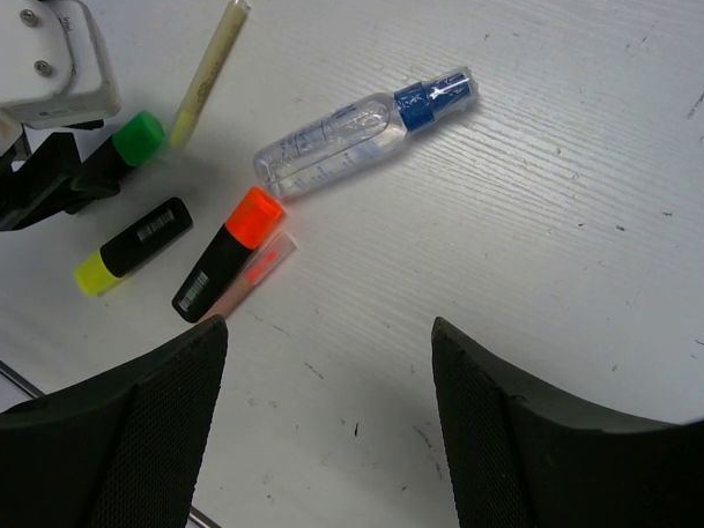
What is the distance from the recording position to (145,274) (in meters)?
0.34

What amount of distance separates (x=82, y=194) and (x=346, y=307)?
195 millimetres

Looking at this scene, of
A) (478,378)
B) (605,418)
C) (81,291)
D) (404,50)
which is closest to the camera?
(605,418)

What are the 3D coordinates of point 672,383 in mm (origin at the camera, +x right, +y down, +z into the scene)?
(165, 61, 231)

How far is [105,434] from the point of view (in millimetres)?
73

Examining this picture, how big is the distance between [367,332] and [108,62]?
0.637ft

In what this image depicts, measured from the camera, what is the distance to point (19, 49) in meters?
0.17

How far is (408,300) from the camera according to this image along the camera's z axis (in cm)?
27.3

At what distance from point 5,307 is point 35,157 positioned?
22.4cm

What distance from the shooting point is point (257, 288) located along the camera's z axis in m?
0.31

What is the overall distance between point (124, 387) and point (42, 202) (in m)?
0.25

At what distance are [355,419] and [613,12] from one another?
27.0 cm

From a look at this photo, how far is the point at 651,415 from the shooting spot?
23.4 centimetres

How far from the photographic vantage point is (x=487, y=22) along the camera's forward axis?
0.26 metres

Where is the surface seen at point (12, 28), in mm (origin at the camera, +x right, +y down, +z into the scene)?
(-128, -89, 171)

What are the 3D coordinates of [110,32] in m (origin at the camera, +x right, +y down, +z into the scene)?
(-0.181, -0.173, 0.339)

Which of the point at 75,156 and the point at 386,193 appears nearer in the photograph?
the point at 75,156

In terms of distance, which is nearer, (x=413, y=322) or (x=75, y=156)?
(x=75, y=156)

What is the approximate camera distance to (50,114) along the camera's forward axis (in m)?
0.19

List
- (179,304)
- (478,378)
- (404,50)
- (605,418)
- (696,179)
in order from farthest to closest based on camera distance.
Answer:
(179,304) → (404,50) → (696,179) → (478,378) → (605,418)

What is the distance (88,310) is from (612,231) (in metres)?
0.37

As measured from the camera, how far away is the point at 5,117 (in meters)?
0.19

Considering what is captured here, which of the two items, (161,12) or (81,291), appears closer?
(161,12)
